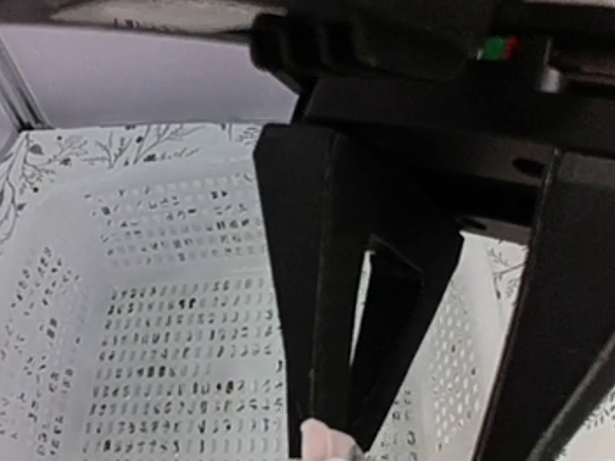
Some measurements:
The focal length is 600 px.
true distance the spot at pixel (155, 176) to the spot at pixel (114, 39) - 27.8 cm
closer: the spot at pixel (155, 176) or the spot at pixel (552, 226) - the spot at pixel (552, 226)
the spot at pixel (577, 28) camera distance - 8.7 cm
estimated depth of the spot at pixel (582, 93) - 8.9 cm
viewer distance to the spot at pixel (601, 335) - 7.9 cm
